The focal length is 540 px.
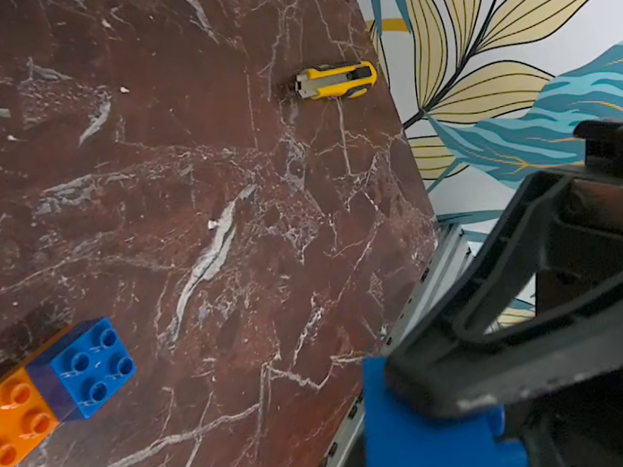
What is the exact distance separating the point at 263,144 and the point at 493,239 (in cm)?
36.9

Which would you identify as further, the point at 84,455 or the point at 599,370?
the point at 84,455

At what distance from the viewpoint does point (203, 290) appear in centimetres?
40.2

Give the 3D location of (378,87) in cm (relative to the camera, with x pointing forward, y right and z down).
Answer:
(65.9, 8.3, -16.9)

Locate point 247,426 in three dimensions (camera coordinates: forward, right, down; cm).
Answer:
(41.5, -3.7, 11.9)

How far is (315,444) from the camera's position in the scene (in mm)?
466

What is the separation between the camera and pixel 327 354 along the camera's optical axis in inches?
19.59

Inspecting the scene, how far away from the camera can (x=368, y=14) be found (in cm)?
71.4

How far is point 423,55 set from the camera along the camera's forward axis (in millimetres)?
698

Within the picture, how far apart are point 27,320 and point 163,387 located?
87 mm

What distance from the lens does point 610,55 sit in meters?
0.578

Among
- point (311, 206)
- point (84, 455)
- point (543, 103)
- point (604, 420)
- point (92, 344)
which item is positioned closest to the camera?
point (604, 420)

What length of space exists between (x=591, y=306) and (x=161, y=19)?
38.3 centimetres

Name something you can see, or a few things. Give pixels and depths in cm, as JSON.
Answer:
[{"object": "yellow utility knife", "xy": [337, 80], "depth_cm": 55.9}]

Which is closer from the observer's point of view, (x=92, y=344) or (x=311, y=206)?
(x=92, y=344)

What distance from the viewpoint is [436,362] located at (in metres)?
0.091

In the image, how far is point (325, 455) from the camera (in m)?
0.476

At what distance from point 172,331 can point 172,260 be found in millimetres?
41
